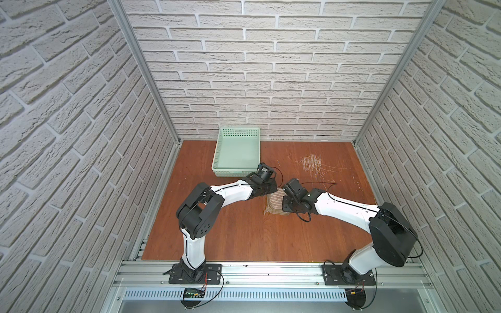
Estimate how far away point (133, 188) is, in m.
0.839
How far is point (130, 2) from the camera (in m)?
0.719
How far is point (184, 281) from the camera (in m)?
0.736
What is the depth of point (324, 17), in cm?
75.1
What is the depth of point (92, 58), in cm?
61.3
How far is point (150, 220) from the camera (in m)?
0.937
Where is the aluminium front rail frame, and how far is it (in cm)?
(258, 281), 76.1 cm
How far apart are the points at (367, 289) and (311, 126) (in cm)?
85.0
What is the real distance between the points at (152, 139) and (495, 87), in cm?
130.3
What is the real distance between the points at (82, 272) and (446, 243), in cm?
123.7
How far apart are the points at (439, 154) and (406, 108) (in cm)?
26.7
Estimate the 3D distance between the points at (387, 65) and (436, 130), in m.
0.390
